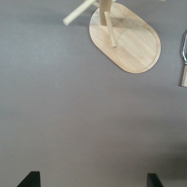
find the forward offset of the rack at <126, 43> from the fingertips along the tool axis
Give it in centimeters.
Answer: 36.9 cm
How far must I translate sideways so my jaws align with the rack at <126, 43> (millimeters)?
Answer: right by 71 mm
